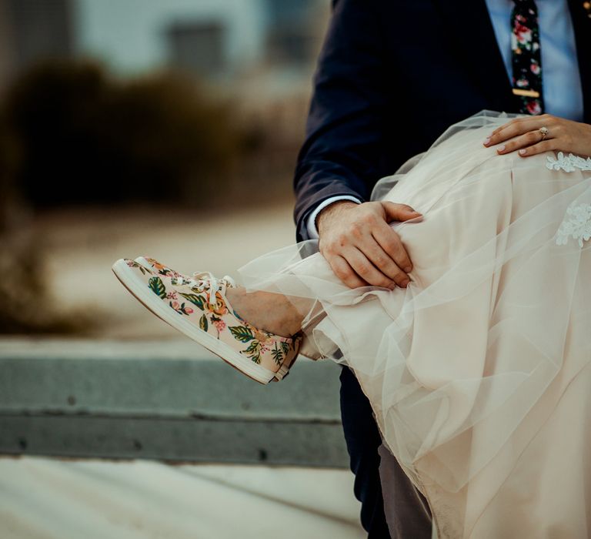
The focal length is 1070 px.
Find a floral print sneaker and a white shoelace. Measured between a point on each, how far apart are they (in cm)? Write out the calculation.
Floral print sneaker: at (208, 317), depth ≈ 129.3 cm
White shoelace: at (210, 283), depth ≈ 132.8 cm
Difference in the image plane ≈ 4.0 cm
Depth difference = 132.8 - 129.3 = 3.5 cm
Straight-line distance = sqrt(difference in the image plane^2 + depth difference^2) = sqrt(4.0^2 + 3.5^2) = 5.3 cm
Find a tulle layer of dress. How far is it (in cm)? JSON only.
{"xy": [472, 336], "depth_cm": 118.2}
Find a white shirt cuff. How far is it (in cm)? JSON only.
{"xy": [320, 208], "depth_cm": 135.2}
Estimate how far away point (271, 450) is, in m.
1.717
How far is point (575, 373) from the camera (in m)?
1.166
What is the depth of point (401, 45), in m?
1.447
